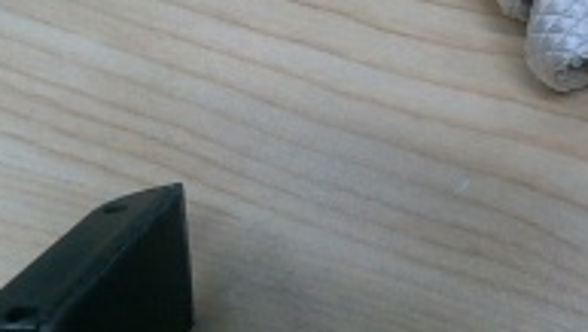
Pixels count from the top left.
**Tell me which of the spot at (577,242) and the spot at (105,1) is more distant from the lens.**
spot at (105,1)

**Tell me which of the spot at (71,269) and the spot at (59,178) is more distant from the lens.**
spot at (59,178)

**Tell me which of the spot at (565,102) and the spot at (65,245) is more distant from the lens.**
spot at (565,102)

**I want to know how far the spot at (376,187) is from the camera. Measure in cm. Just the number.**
11.2

